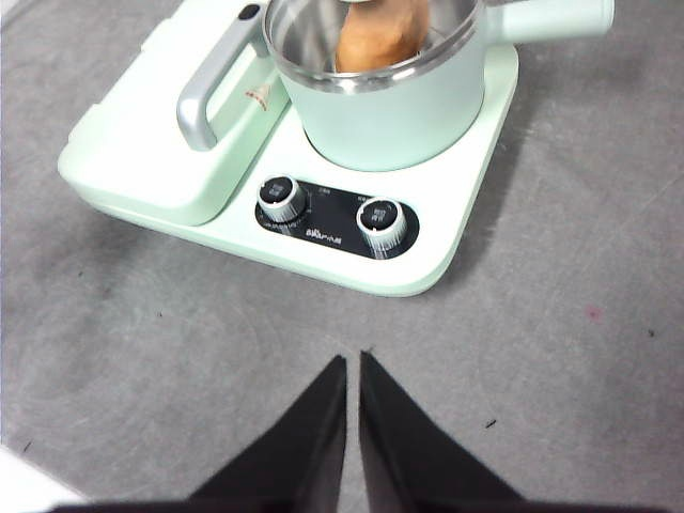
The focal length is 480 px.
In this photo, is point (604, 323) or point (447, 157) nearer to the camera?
point (604, 323)

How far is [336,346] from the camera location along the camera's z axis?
0.372 m

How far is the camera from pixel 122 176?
39.2 cm

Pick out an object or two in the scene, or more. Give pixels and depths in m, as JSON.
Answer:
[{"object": "potato", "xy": [375, 39], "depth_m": 0.337}, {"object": "steamer", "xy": [390, 111], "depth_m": 0.323}]

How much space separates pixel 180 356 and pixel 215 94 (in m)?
0.214

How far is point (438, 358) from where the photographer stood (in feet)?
1.147

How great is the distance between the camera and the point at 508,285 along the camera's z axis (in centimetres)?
36.6

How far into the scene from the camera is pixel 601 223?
374 mm

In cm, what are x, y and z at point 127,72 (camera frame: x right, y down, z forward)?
(-21.7, -17.8, 47.1)

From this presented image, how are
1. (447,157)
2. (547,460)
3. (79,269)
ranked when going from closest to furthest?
1. (547,460)
2. (447,157)
3. (79,269)

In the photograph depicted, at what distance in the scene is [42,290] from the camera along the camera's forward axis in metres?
0.469

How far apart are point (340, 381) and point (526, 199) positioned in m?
0.337

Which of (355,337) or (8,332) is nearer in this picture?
(355,337)

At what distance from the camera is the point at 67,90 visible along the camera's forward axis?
63.5cm

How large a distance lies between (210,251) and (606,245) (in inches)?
13.13

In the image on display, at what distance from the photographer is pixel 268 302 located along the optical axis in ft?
1.330

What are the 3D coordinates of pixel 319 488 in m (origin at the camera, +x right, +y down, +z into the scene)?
(-0.005, 0.040, 0.082)

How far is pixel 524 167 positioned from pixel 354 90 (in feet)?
0.608
